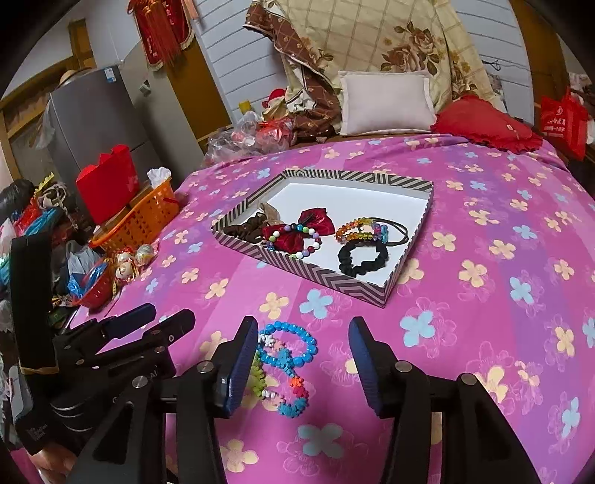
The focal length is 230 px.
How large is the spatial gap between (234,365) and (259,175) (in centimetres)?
62.2

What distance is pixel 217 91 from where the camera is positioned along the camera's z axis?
101.8 cm

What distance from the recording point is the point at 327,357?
0.208 m

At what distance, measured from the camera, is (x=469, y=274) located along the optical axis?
0.702 feet

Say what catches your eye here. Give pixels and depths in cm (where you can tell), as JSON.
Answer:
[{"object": "striped tray", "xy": [334, 280], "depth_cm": 24.4}, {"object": "multicoloured bead bracelet", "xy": [298, 228]}, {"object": "blue flower-bead bracelet", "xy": [286, 387]}, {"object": "black scrunchie", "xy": [362, 258], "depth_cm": 28.3}, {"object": "blue bead bracelet", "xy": [297, 340]}, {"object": "orange bead bracelet", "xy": [356, 229]}]

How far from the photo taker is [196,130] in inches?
49.30

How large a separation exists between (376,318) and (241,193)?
495 millimetres

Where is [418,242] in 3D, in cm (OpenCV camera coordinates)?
(15.8, -3.0, 27.4)

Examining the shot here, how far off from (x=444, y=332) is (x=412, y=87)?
1003mm

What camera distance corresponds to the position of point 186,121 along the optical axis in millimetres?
1226

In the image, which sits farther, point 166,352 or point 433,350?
point 433,350

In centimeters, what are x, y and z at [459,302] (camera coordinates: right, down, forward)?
(16.8, 4.0, 19.7)

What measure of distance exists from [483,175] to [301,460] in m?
0.556

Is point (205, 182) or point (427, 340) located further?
point (205, 182)

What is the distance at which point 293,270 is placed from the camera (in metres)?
0.295

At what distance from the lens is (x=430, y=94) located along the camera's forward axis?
2.170ft

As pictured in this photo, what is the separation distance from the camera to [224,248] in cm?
40.4

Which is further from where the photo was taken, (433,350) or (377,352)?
(433,350)
